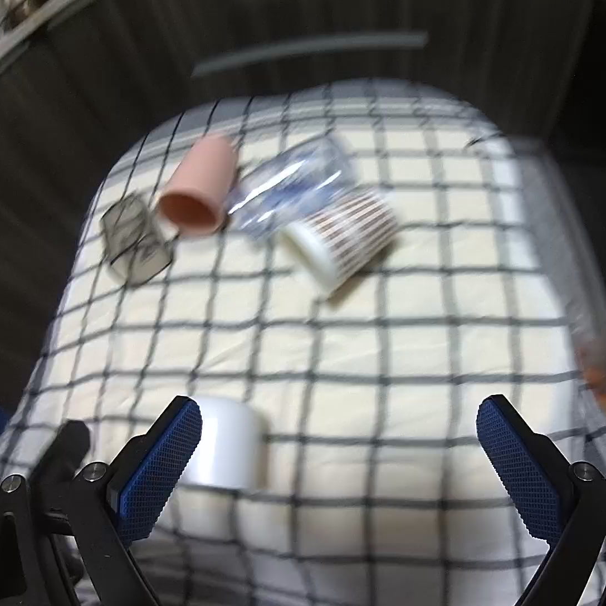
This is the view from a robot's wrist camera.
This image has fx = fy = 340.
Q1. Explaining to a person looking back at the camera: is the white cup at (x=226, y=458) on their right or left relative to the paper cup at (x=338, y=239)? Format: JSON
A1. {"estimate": "right"}

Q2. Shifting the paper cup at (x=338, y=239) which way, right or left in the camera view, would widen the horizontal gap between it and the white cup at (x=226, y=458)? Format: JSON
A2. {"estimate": "right"}

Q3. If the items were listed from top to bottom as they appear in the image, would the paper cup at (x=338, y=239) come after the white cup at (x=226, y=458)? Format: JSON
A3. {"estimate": "no"}

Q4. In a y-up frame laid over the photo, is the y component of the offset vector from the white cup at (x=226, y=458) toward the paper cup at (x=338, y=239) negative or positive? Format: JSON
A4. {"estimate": "positive"}

